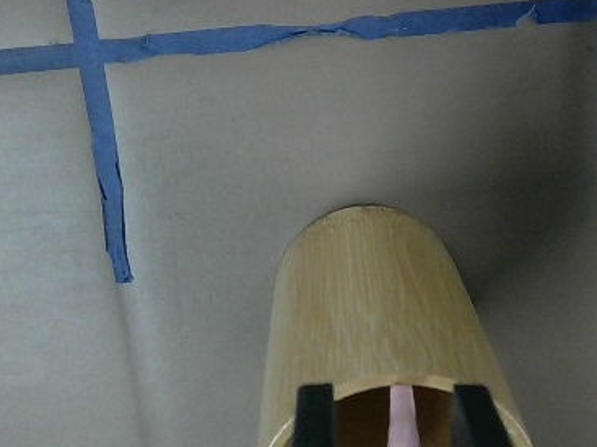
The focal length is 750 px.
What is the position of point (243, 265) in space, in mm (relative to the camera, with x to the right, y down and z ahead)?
(-24, 18, 335)

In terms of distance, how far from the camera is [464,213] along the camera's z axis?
0.323 metres

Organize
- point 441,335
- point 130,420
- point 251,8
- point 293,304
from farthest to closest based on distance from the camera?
point 130,420
point 251,8
point 293,304
point 441,335

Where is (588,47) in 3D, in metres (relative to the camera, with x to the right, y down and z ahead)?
(0.118, -0.071, 0.295)

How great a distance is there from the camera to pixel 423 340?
0.222 m

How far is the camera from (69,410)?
14.34 inches

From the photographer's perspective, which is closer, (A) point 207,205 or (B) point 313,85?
(B) point 313,85

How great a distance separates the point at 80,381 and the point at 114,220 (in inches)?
3.22

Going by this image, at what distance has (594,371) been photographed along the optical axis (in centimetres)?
35.1

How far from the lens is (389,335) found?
0.223 meters

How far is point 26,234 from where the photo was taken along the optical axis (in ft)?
1.087

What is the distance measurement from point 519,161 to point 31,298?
0.725 feet

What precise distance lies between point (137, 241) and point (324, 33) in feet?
0.397

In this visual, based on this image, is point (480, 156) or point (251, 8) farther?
point (480, 156)

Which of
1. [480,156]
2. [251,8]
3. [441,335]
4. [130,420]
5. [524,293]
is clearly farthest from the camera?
[130,420]

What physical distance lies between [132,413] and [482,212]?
186 mm

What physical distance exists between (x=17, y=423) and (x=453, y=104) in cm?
24.8

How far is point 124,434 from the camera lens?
0.369 metres

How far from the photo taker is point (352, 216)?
1.026ft

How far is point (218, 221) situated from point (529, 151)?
0.446 ft

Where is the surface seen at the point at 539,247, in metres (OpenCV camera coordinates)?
(0.106, 0.011, 0.328)

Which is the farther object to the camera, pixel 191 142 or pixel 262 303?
pixel 262 303

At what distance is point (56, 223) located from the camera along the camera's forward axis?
329 mm
